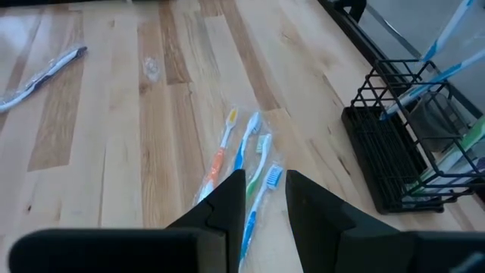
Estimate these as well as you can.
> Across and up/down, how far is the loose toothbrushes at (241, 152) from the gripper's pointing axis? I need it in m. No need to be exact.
Left 0.01 m and down 0.08 m.
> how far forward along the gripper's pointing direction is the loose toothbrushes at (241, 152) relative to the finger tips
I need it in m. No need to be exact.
~0.20 m.
